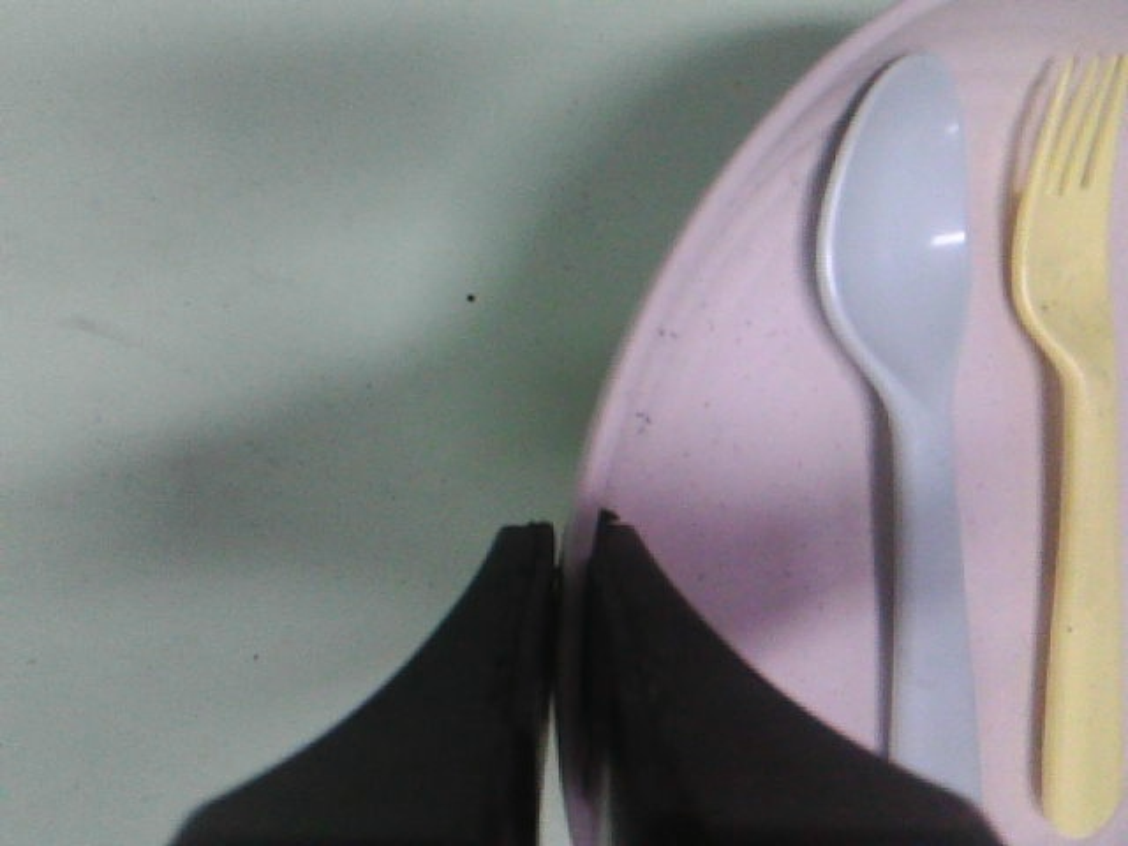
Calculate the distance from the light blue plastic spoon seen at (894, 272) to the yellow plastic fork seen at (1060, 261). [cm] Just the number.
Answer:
3.9
